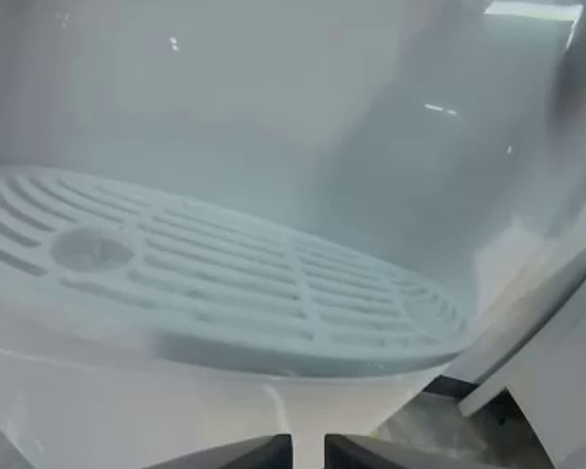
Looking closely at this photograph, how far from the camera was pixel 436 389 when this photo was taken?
73.9cm

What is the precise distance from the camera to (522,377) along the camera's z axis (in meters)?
0.599

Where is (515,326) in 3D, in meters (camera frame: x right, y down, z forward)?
(0.710, 0.255, 0.639)

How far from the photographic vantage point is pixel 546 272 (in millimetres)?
564

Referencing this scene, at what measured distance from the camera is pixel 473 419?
0.690 m

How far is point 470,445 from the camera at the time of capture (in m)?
0.570

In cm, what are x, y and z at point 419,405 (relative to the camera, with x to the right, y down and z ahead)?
(41.4, 53.7, 67.2)

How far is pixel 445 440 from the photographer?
568mm

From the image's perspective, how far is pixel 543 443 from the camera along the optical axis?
423 mm

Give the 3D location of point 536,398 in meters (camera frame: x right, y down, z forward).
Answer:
(0.775, 0.466, 0.523)

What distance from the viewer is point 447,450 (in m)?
0.529

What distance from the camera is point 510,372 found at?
2.113 feet
